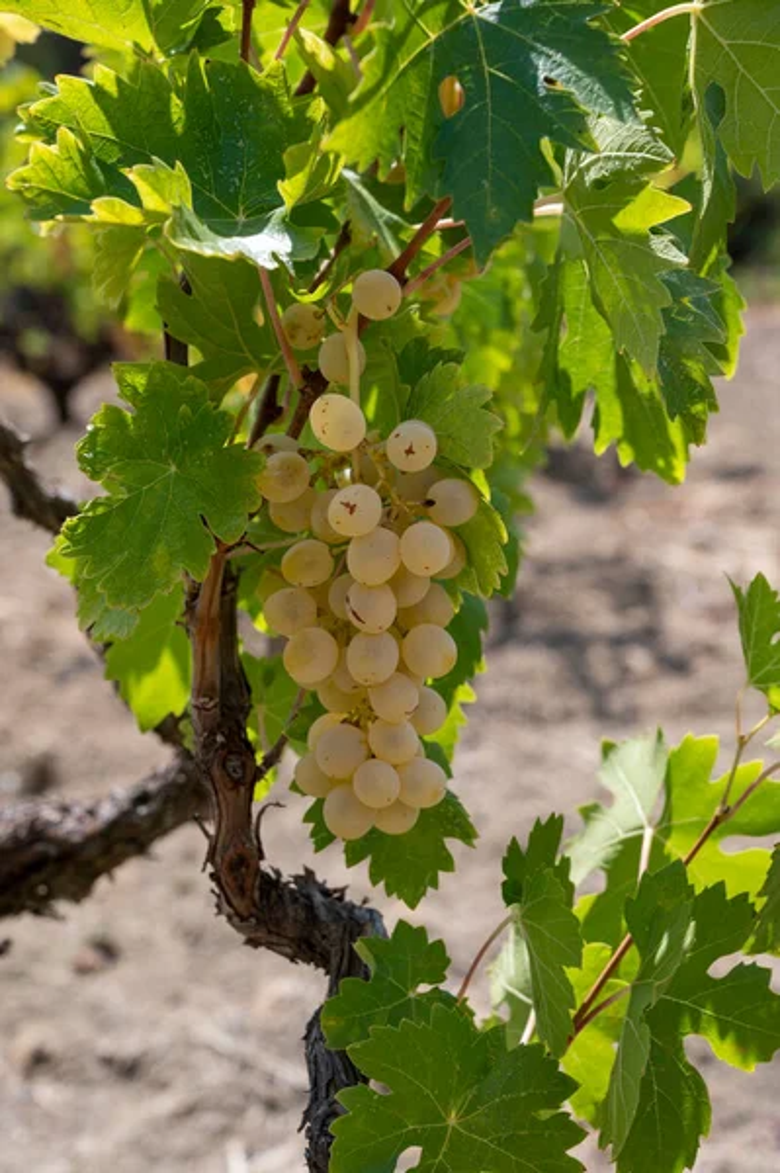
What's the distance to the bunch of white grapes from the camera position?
27.5 inches
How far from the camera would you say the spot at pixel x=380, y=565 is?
27.0 inches
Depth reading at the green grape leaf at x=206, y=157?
27.3 inches
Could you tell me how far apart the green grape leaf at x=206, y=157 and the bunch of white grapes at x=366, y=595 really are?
6.0 inches
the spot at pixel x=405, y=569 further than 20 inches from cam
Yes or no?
yes
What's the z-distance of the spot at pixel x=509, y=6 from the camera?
25.8 inches
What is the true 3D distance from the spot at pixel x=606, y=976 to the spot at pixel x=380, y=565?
8.0 inches
